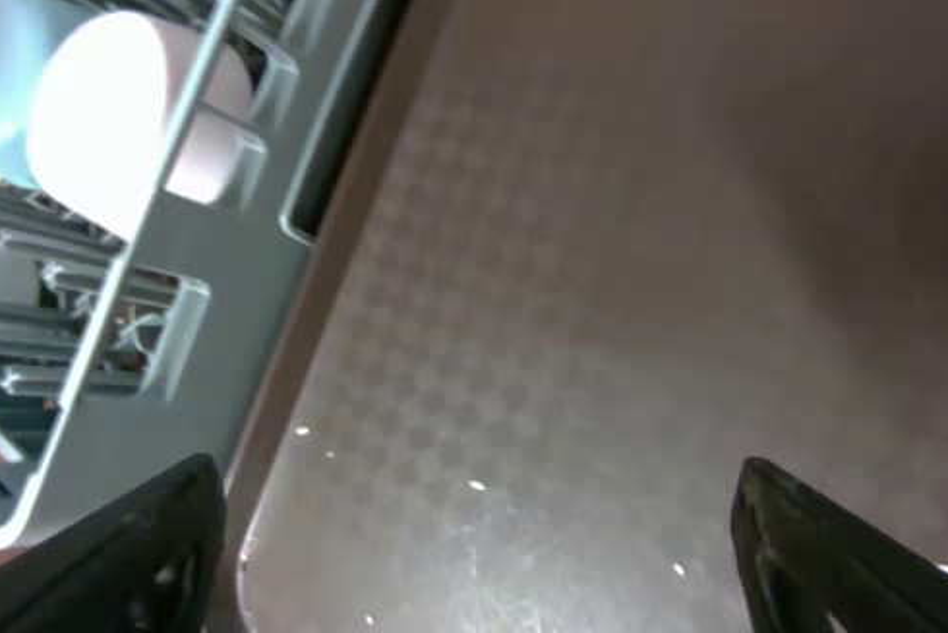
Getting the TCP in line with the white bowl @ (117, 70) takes 166 mm to the left and 40 mm up.
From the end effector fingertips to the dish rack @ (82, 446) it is 233 mm.
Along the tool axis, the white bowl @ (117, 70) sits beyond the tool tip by 232 mm.
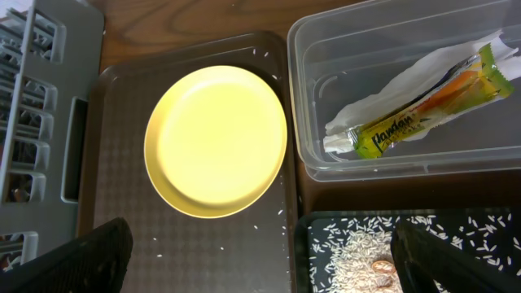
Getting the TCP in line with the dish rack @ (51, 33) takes 289 mm to the left and 61 mm up.
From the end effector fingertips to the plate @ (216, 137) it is 248 mm.
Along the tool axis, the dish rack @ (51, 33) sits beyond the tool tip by 321 mm.
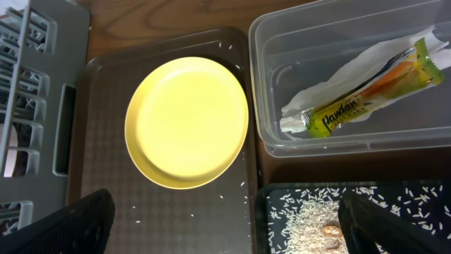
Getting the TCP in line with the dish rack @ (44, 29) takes 288 mm to the left and 61 mm up.
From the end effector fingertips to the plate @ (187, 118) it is 248 mm.
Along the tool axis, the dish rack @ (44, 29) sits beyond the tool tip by 320 mm.
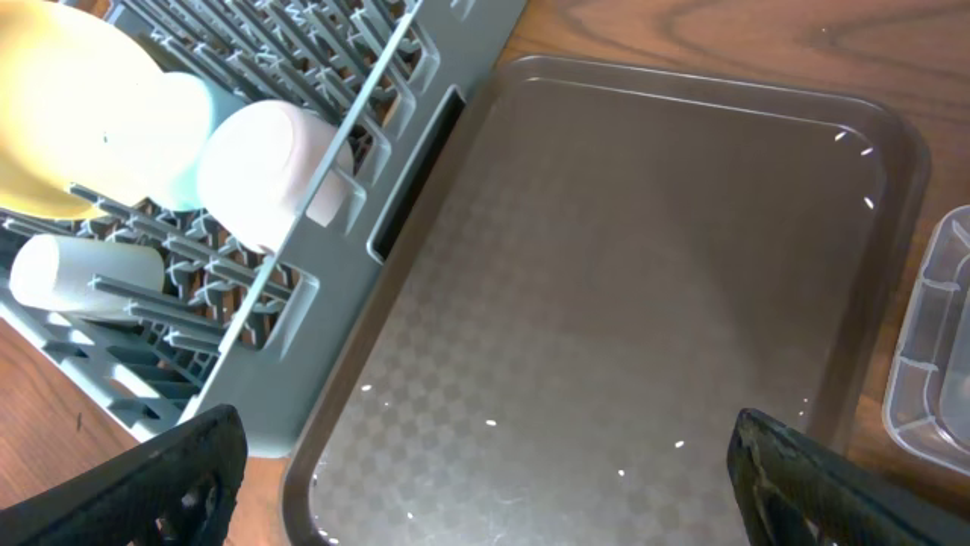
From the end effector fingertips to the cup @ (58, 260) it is 433 mm.
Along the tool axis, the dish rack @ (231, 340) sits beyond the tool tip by 176 mm.
